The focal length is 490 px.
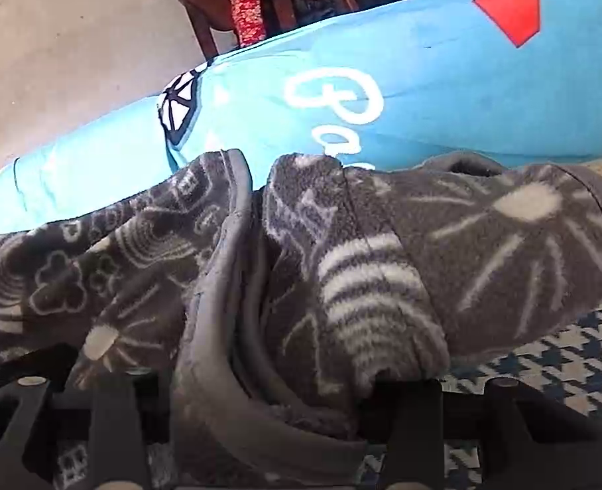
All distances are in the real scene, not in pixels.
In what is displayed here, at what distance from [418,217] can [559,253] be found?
0.033 meters

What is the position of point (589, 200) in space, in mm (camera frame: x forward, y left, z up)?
(99, -66, 10)

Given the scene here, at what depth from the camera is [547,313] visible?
0.095 m

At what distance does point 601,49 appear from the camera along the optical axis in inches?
12.71

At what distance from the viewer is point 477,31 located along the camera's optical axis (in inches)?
14.05

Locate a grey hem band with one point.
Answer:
[219, 370]

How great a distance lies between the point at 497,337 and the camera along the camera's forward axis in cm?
9.5

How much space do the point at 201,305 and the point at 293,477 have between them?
0.132 ft

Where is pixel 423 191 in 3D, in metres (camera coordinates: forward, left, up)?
(0.108, -0.027, 0.012)

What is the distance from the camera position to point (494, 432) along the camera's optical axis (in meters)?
0.075

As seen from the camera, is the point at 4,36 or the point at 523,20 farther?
the point at 4,36

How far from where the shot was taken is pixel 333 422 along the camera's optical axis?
9.0 centimetres

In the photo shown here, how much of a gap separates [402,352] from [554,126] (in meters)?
0.347

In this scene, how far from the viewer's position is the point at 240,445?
0.279ft

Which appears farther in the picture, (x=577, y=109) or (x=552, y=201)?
(x=577, y=109)

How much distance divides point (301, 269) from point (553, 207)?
0.059 metres

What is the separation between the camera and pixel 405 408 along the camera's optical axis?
0.081 metres

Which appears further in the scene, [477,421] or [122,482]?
[477,421]
